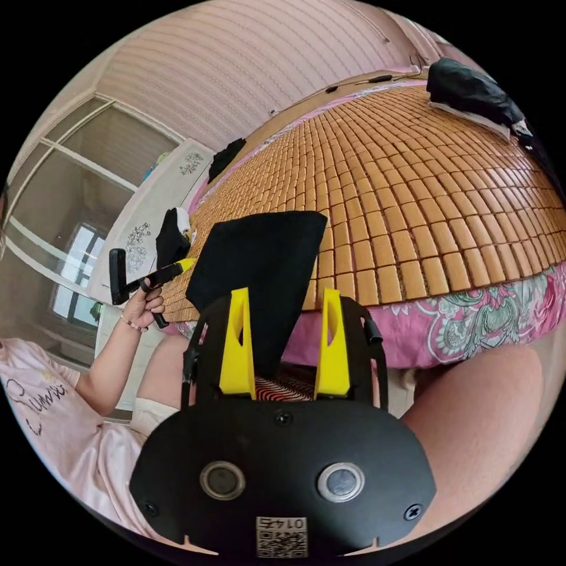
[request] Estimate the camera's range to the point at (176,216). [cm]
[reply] 75.2 cm
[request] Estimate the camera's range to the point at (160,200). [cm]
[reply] 111.1 cm
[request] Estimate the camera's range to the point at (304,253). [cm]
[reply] 21.5 cm
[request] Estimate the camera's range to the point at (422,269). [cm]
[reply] 13.6 cm
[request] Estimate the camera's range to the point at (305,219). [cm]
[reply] 22.4 cm
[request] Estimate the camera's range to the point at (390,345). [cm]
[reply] 15.0 cm
